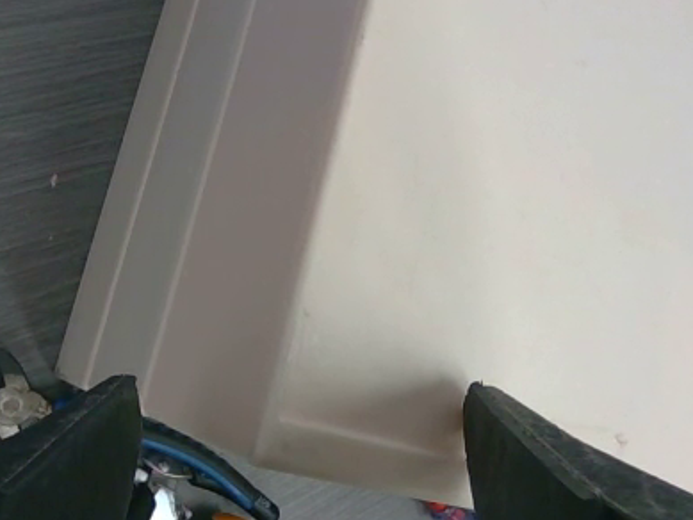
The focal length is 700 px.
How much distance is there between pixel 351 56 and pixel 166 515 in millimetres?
272

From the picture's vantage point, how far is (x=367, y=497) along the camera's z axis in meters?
0.412

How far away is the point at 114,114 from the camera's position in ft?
1.155

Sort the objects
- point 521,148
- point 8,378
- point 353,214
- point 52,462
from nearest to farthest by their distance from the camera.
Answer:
1. point 52,462
2. point 353,214
3. point 521,148
4. point 8,378

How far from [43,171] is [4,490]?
28.1 centimetres

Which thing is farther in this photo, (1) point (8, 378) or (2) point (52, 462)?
(1) point (8, 378)

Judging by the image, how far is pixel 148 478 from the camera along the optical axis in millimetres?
335

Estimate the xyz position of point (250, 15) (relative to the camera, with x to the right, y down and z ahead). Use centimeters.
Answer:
(-2.9, -7.2, 21.2)

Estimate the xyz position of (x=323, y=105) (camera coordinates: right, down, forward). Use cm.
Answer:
(-0.5, -3.1, 14.4)

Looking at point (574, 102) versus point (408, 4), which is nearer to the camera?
point (408, 4)

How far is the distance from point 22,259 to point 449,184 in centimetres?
24.6

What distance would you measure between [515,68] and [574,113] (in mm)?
21

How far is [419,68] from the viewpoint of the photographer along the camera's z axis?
0.494 ft

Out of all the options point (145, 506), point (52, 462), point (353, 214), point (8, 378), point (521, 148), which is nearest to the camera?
point (52, 462)

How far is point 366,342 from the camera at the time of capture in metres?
0.138

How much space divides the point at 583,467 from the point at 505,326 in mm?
64

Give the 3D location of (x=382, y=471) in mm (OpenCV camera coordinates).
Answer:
(7, 43, 139)

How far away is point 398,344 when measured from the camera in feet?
0.467

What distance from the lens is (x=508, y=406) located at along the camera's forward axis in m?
0.124

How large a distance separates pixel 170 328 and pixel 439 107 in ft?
0.309

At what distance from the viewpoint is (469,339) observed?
0.152m

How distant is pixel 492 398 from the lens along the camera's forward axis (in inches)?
5.15

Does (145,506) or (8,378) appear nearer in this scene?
(8,378)
